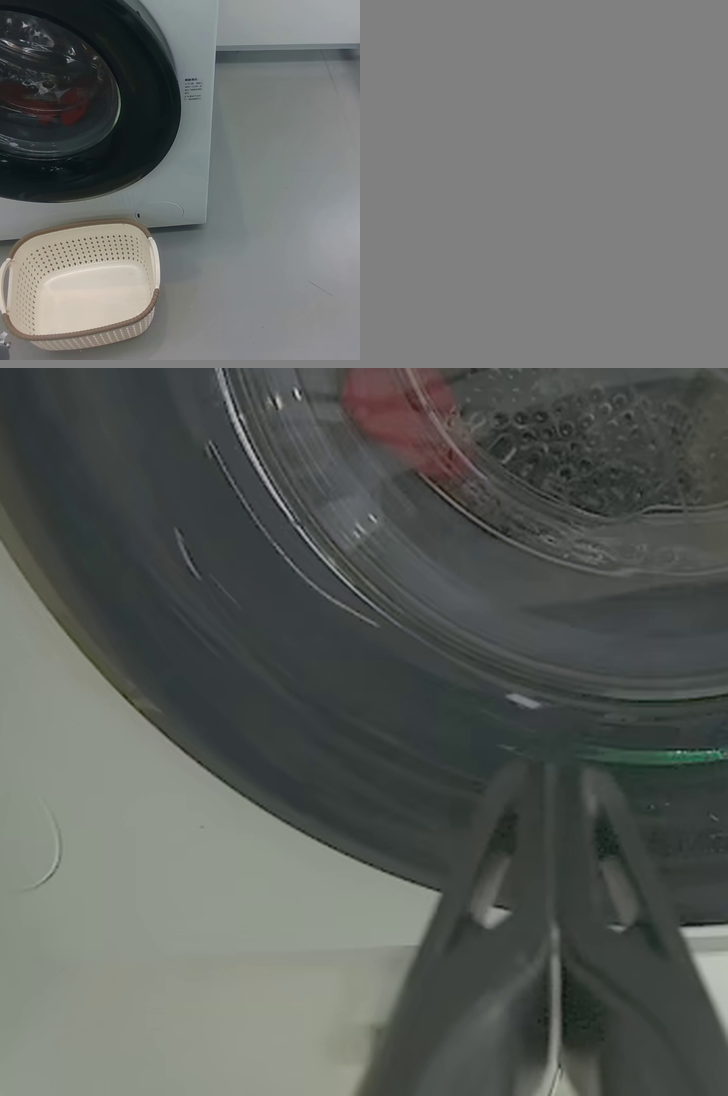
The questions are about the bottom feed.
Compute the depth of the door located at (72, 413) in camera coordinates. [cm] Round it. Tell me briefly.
The range from the camera to the door located at (72, 413) is 35 cm.
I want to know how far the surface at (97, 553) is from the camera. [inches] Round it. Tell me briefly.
The z-distance from the camera to the surface at (97, 553) is 15 in.
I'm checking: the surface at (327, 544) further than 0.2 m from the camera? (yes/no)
yes
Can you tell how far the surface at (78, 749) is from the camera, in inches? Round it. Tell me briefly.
The depth of the surface at (78, 749) is 19 in.
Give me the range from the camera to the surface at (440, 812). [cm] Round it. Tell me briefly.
The surface at (440, 812) has a depth from the camera of 40 cm.
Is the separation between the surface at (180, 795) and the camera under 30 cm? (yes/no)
no
